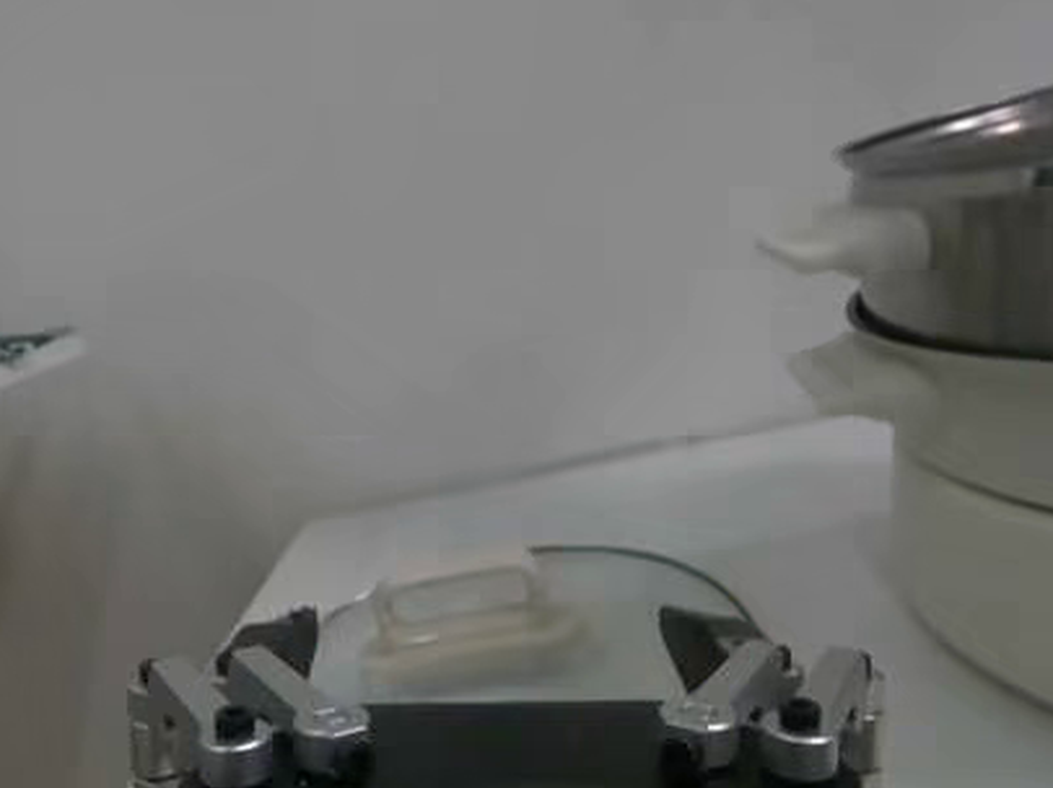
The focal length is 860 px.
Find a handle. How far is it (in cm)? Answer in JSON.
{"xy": [857, 239], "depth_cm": 31.3}
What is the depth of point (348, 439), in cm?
74.1
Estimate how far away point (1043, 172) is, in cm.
25.4
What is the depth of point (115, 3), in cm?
66.5
